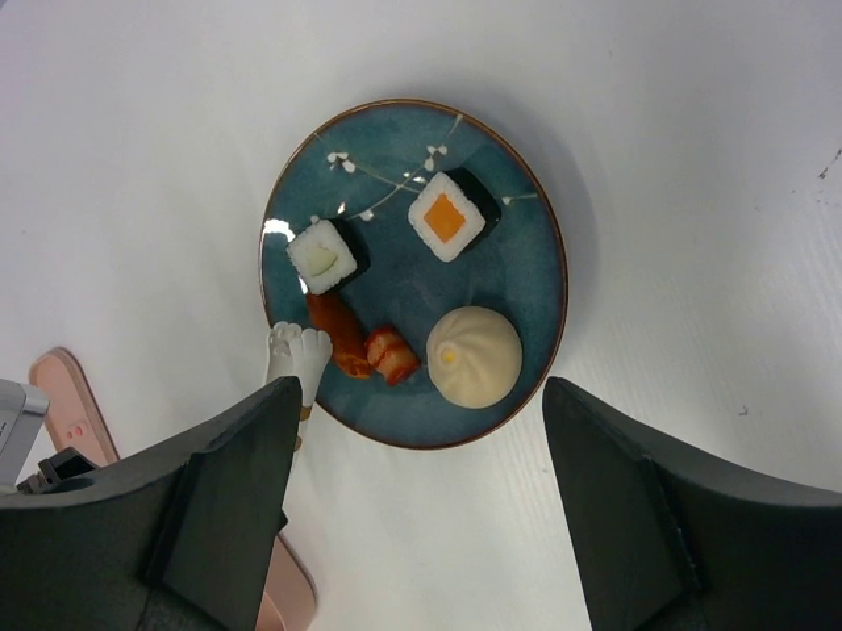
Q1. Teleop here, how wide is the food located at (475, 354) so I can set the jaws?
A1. 5.3 cm

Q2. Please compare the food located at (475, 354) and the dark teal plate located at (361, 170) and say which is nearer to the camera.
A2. the food

